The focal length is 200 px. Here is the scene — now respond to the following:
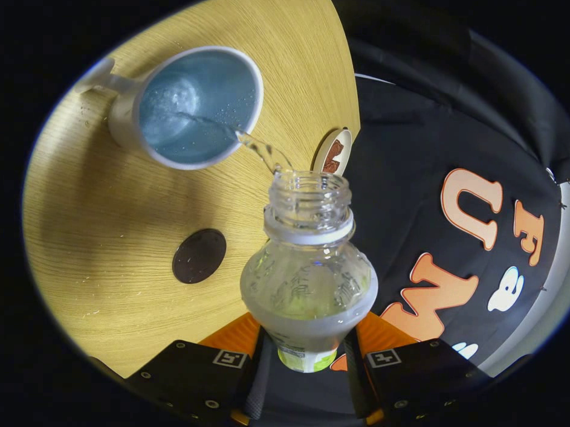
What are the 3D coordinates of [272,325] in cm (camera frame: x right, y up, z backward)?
(-0.7, -5.7, -7.6)

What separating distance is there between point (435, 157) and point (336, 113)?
1.494 feet

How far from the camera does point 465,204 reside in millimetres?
480

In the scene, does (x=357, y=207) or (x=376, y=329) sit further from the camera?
(x=357, y=207)

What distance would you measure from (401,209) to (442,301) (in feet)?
1.278

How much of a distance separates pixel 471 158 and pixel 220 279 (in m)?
0.977

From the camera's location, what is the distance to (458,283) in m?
0.418

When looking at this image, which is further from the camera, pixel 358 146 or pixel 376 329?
pixel 358 146

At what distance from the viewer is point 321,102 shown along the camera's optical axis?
34.0 cm

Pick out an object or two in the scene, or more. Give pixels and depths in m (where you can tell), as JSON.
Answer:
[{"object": "bottle", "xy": [309, 280], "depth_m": 0.075}, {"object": "thin clear stream", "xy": [255, 147]}, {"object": "wooden desk", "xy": [98, 226]}, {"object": "cup", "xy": [192, 108]}]

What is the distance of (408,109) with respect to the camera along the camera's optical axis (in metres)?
0.640

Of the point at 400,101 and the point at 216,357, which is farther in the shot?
the point at 400,101

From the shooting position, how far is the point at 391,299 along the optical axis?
49.4cm

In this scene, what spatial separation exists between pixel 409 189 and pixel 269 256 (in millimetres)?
652

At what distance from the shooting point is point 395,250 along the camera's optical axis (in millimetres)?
534

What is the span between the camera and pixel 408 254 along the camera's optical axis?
20.27 inches

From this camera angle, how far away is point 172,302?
25.2 centimetres

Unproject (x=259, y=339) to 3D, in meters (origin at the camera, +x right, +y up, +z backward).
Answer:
(-0.017, -0.078, -0.086)
